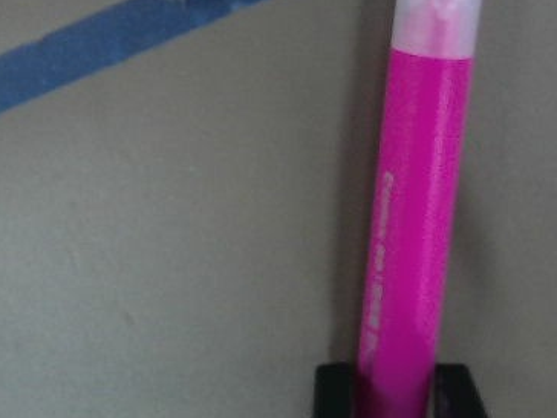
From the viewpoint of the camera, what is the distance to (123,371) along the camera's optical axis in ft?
0.541

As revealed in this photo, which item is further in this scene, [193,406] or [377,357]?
[193,406]

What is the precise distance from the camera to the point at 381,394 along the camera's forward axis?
0.148 meters

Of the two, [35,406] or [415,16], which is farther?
[35,406]

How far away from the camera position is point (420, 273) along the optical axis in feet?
0.455

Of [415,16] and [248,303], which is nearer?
[415,16]

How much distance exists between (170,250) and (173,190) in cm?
1.3

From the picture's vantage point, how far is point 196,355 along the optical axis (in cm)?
16.3

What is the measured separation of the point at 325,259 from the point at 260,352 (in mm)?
26

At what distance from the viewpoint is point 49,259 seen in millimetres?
156

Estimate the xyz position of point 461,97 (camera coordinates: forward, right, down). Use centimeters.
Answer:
(13.0, 3.4, -2.1)

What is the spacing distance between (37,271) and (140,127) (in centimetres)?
3.9

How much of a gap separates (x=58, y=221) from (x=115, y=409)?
0.046 meters

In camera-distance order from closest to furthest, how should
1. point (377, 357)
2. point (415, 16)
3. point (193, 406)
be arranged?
1. point (415, 16)
2. point (377, 357)
3. point (193, 406)

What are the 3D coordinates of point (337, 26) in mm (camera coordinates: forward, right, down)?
(137, 12, -36)

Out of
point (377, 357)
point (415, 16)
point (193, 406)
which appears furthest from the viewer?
point (193, 406)

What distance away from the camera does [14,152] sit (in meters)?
0.148

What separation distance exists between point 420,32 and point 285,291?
0.209 feet

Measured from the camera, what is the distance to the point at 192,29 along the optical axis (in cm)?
13.9

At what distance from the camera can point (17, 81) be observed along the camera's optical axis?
143mm

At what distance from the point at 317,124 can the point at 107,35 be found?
0.044 meters

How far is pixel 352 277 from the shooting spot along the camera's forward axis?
156mm

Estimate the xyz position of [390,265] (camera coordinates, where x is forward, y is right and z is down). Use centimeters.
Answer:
(14.0, 2.2, 1.1)
